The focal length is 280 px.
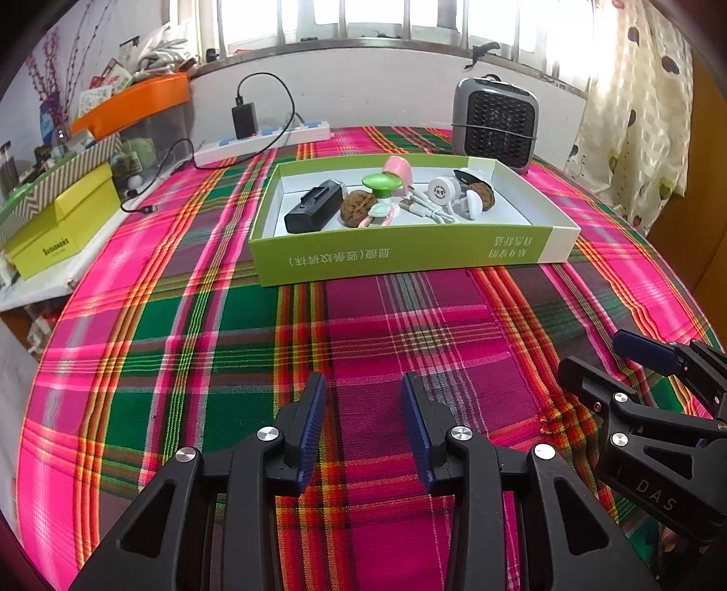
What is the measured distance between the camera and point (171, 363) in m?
0.13

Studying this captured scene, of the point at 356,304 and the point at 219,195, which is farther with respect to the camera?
the point at 219,195

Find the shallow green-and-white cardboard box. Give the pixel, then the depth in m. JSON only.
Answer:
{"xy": [409, 250], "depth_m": 0.164}

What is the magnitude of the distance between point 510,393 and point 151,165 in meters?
0.66

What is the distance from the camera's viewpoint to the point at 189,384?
0.13 meters

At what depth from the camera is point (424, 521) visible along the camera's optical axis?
8.5cm

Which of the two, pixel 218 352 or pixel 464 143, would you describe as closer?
pixel 218 352

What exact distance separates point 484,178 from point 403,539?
0.33 metres

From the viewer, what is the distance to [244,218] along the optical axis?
23.8 cm

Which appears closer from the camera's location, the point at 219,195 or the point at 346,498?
the point at 346,498

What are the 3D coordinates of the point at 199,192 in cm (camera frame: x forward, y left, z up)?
(29.4, 21.1, 15.0)

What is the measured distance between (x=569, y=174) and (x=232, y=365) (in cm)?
93.2

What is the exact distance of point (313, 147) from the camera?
389 mm

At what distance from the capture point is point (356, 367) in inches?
5.31

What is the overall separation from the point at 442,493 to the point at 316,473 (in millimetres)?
56

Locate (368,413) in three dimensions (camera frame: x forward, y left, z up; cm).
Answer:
(11.9, -0.3, -4.6)

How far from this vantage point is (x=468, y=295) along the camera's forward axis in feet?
0.55

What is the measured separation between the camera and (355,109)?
1.682 feet
